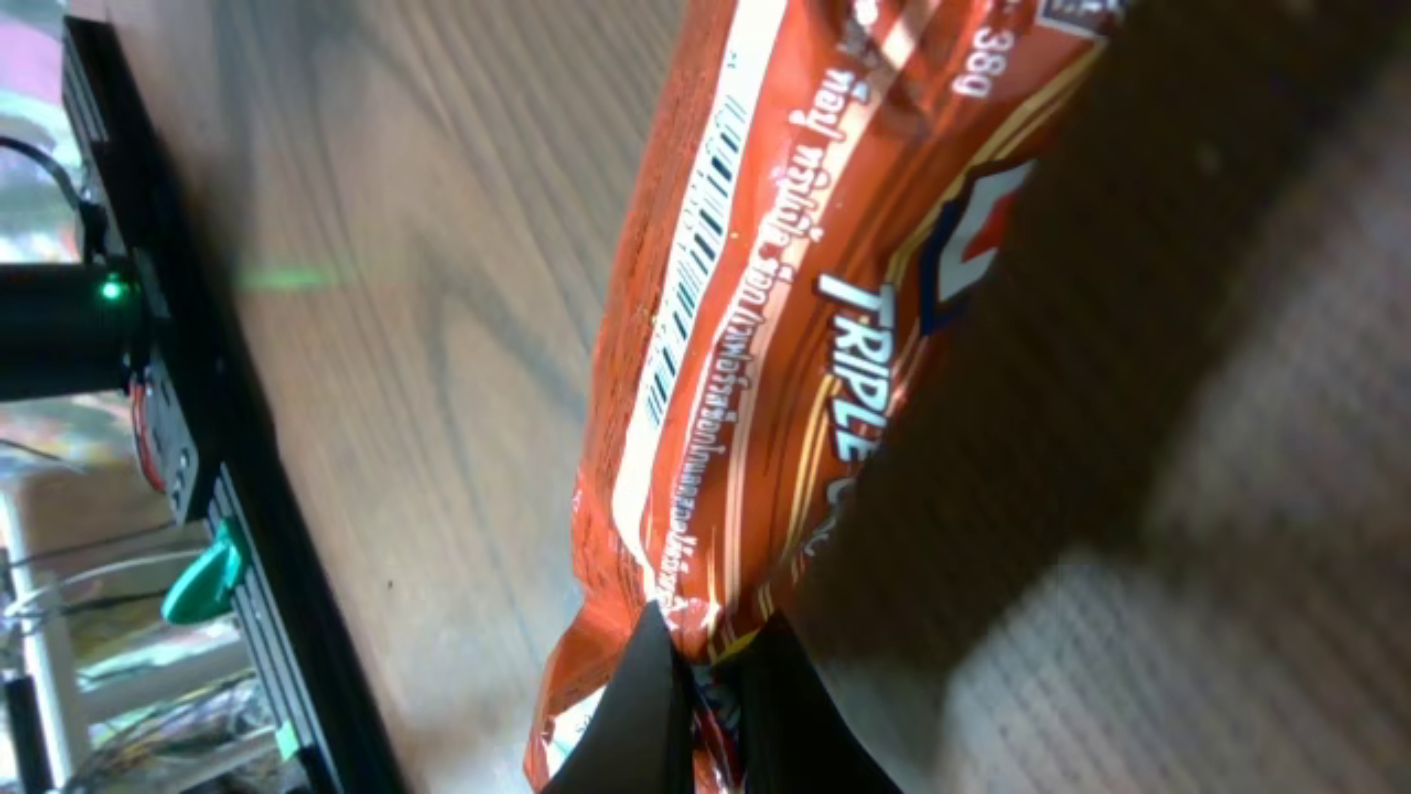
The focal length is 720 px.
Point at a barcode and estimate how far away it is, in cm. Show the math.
Position in the image: (697, 245)
Endpoints: (651, 423), (735, 101)
Size in the image = √((735 − 651)² + (423 − 101)²) = 333 px
Actual size ≈ 3.5 cm
Distance from the camera = focal length × actual size / size in the image = 720 × 3.5 / 333 = 7.6 cm
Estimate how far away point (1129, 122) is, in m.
0.089
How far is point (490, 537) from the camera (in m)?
0.206
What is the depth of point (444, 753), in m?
0.245
